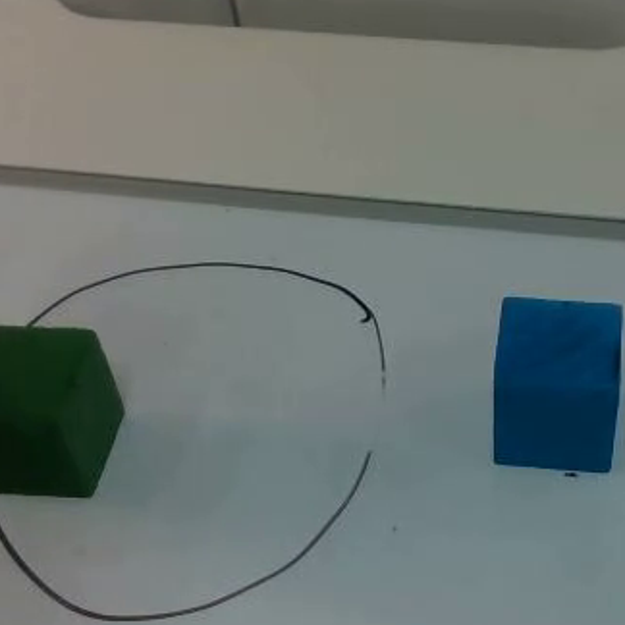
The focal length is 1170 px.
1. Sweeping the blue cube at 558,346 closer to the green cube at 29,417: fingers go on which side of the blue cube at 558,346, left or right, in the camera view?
Right
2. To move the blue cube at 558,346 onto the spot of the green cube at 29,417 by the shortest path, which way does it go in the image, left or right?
Left
